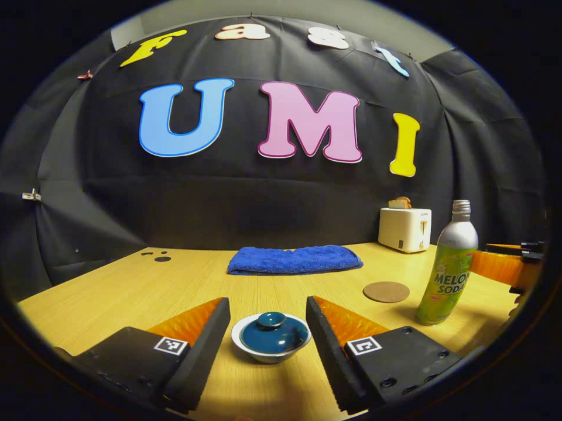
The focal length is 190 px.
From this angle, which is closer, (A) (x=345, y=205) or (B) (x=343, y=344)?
(B) (x=343, y=344)

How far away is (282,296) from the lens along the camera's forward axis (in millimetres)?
307

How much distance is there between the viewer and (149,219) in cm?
52.0

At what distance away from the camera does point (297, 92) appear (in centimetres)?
52.2

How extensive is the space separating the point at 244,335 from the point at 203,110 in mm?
631

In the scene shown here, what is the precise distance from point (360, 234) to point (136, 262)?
78.9 centimetres

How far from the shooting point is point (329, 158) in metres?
0.586

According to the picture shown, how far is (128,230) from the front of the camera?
50.8 cm

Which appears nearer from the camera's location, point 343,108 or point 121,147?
point 121,147

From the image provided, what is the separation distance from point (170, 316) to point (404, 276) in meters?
0.468

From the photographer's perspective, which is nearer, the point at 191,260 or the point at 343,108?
the point at 191,260

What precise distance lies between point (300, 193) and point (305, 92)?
0.420 meters

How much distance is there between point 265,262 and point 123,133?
66.8 centimetres

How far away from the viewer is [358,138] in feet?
1.949

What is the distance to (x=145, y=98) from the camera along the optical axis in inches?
15.47

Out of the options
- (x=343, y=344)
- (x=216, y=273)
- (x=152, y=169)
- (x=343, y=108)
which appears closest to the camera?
(x=343, y=344)

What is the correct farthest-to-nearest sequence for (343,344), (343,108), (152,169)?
(343,108) > (152,169) > (343,344)

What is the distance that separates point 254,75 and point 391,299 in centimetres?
79.9

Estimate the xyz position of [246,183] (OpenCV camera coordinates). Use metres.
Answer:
(-0.105, -0.096, 0.560)

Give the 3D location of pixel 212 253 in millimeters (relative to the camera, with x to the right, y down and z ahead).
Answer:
(-226, 164, 575)

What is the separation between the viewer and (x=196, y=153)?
0.503 m

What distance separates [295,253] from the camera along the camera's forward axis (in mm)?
527

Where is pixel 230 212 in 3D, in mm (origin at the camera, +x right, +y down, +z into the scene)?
(-160, 7, 571)
